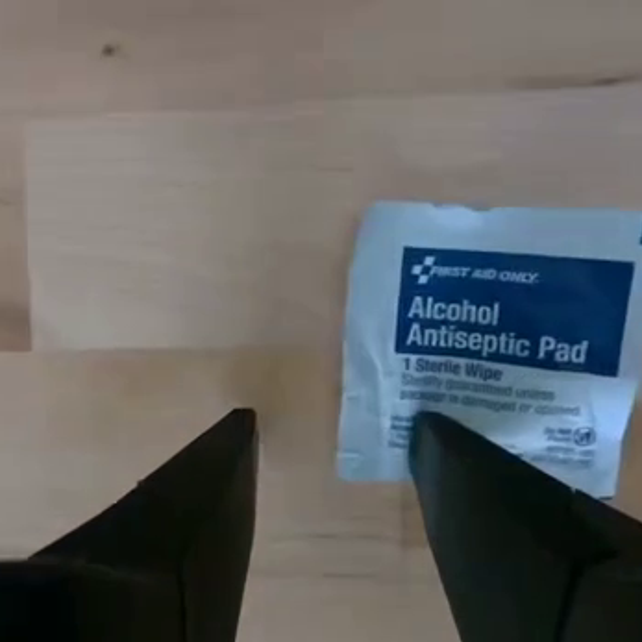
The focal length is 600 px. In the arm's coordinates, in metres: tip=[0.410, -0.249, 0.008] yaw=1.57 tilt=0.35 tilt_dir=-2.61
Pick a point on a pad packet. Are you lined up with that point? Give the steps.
Pad packet: pixel (498, 343)
Going straight down, the gripper lands at: (353, 442)
Error right in the picture ≈ 0.025 m
Error up in the picture ≈ 0.018 m
Picture right, in the arm's axes = (cos(yaw), sin(yaw)) = (cos(1.57), sin(1.57)) = (0.001, 1.000)
Picture up, in the arm's axes = (-sin(yaw), cos(yaw)) = (-1.000, 0.001)
Move = error right * picture right + error up * picture up = 0.025 * (0.001, 1.000) + 0.018 * (-1.000, 0.001) = (-0.018, 0.025) m
Target = tip + move = (0.410, -0.249) + (-0.018, 0.025) = (0.392, -0.224) m
Distance to move = sqrt((-0.018)^2 + 0.025^2) = 0.031 m
Lined up (within 0.02 m)? 0.031 >= 0.02, so no
